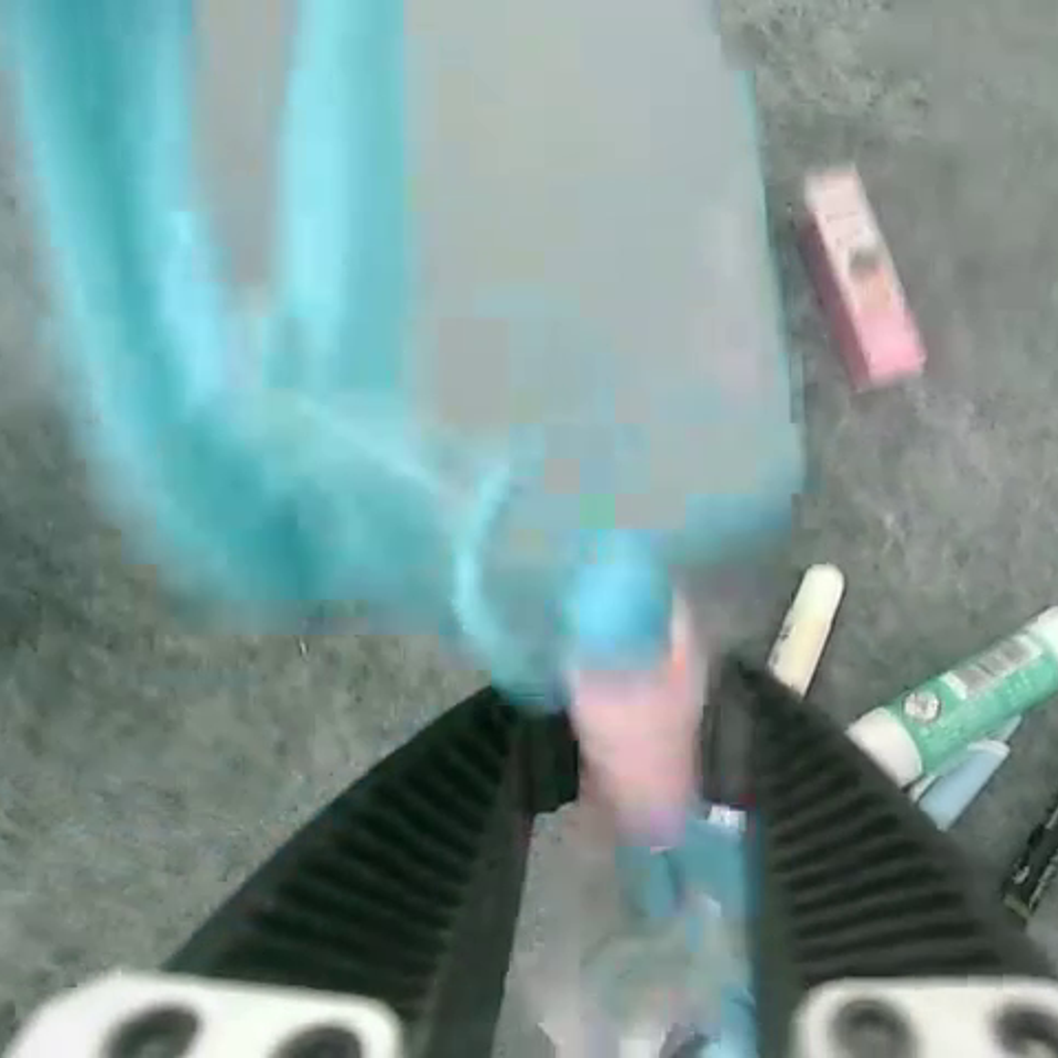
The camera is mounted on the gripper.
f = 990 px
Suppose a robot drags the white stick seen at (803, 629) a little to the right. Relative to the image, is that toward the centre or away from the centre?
away from the centre

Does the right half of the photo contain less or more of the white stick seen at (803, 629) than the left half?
more

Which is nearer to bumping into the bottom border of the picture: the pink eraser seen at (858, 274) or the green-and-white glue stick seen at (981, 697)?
the green-and-white glue stick

